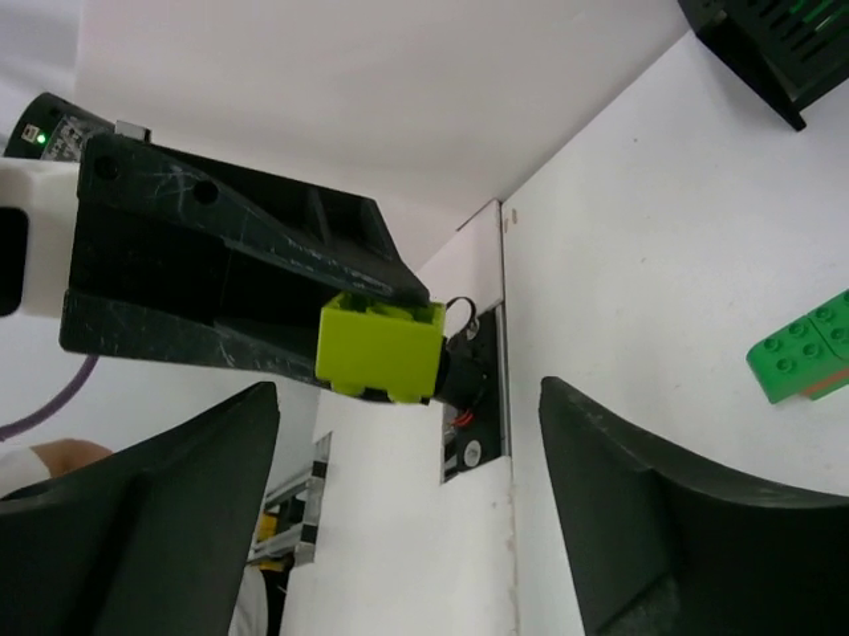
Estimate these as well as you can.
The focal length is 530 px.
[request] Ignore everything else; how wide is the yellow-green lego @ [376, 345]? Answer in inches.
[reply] 1.3 in
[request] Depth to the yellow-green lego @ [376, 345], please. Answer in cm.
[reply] 14.3 cm
